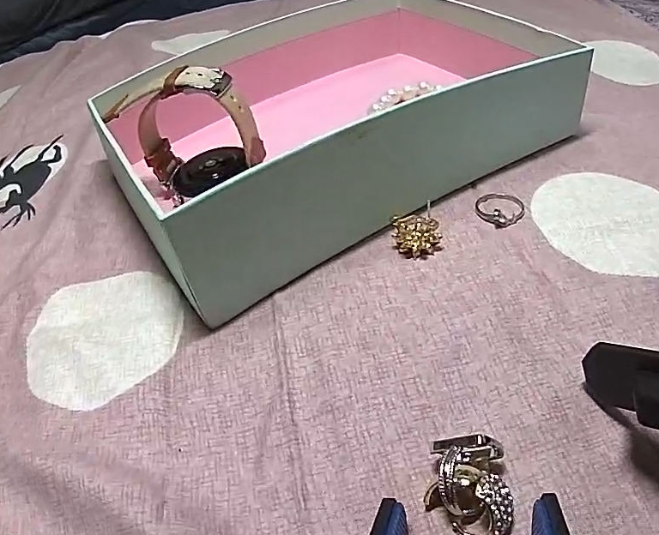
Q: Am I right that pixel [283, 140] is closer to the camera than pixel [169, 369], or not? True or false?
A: False.
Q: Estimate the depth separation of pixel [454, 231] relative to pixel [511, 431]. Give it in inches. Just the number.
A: 2.6
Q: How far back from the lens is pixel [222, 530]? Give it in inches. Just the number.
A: 4.8
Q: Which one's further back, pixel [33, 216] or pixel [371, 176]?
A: pixel [33, 216]
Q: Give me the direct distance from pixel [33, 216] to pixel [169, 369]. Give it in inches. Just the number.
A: 5.9
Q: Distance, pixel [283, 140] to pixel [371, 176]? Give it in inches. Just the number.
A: 3.8
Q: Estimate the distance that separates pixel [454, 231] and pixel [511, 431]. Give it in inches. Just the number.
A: 3.4
